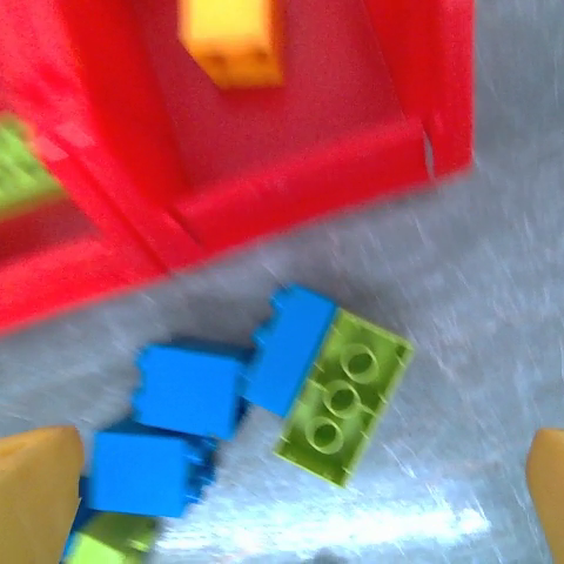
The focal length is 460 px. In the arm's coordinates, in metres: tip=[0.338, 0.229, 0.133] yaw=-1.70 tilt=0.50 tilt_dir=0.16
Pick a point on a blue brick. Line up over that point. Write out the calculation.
Blue brick: pixel (150, 470)
Spot straight below the gripper: (342, 370)
Error right in the image ≈ -0.075 m
Error up in the image ≈ -0.039 m
Image right, in the arm's axes = (cos(yaw), sin(yaw)) = (cos(-1.70), sin(-1.70)) = (-0.129, -0.992)
Image up, in the arm's axes = (-sin(yaw), cos(yaw)) = (0.992, -0.129)
Move = error right * image right + error up * image up = -0.075 * (-0.129, -0.992) + (-0.039) * (0.992, -0.129) = (-0.029, 0.079) m
Target = tip + move = (0.338, 0.229) + (-0.029, 0.079) = (0.309, 0.308) m
Distance to move = sqrt((-0.029)^2 + 0.079^2) = 0.084 m
Lined up before the move (within 0.02 m)? 0.084 >= 0.02, so no
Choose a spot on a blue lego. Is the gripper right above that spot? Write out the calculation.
Blue lego: pixel (289, 341)
Spot straight below the gripper: (342, 370)
Error right in the image ≈ -0.019 m
Error up in the image ≈ 0.013 m
Image right, in the arm's axes = (cos(yaw), sin(yaw)) = (cos(-1.70), sin(-1.70)) = (-0.129, -0.992)
Image up, in the arm's axes = (-sin(yaw), cos(yaw)) = (0.992, -0.129)
Move = error right * image right + error up * image up = -0.019 * (-0.129, -0.992) + 0.013 * (0.992, -0.129) = (0.015, 0.017) m
Target = tip + move = (0.338, 0.229) + (0.015, 0.017) = (0.353, 0.246) m
Distance to move = sqrt(0.015^2 + 0.017^2) = 0.023 m
Lined up (within 0.02 m)? 0.023 >= 0.02, so no
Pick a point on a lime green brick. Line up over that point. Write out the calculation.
Lime green brick: pixel (362, 361)
Spot straight below the gripper: (342, 370)
Error right in the image ≈ 0.008 m
Error up in the image ≈ 0.003 m
Image right, in the arm's axes = (cos(yaw), sin(yaw)) = (cos(-1.70), sin(-1.70)) = (-0.129, -0.992)
Image up, in the arm's axes = (-sin(yaw), cos(yaw)) = (0.992, -0.129)
Move = error right * image right + error up * image up = 0.008 * (-0.129, -0.992) + 0.003 * (0.992, -0.129) = (0.002, -0.008) m
Target = tip + move = (0.338, 0.229) + (0.002, -0.008) = (0.340, 0.221) m
Distance to move = sqrt(0.002^2 + (-0.008)^2) = 0.008 m
Lined up before the move (within 0.02 m)? 0.008 < 0.02, so yes
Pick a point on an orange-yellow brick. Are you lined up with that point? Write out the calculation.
Orange-yellow brick: pixel (232, 35)
Spot straight below the gripper: (342, 370)
Error right in the image ≈ -0.039 m
Error up in the image ≈ 0.126 m
Image right, in the arm's axes = (cos(yaw), sin(yaw)) = (cos(-1.70), sin(-1.70)) = (-0.129, -0.992)
Image up, in the arm's axes = (-sin(yaw), cos(yaw)) = (0.992, -0.129)
Move = error right * image right + error up * image up = -0.039 * (-0.129, -0.992) + 0.126 * (0.992, -0.129) = (0.130, 0.022) m
Target = tip + move = (0.338, 0.229) + (0.130, 0.022) = (0.468, 0.251) m
Distance to move = sqrt(0.130^2 + 0.022^2) = 0.132 m
Lined up (within 0.02 m)? 0.132 >= 0.02, so no
